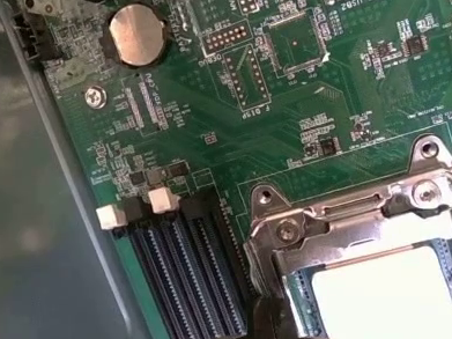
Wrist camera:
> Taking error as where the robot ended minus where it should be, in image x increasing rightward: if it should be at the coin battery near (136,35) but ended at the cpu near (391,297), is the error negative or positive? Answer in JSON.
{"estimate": "positive"}
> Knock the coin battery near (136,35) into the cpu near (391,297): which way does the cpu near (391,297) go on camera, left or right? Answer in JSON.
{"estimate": "right"}
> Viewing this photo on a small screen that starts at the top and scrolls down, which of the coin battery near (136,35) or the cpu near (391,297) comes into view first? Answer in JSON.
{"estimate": "the coin battery"}
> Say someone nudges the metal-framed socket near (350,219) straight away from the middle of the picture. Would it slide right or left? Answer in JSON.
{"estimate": "right"}
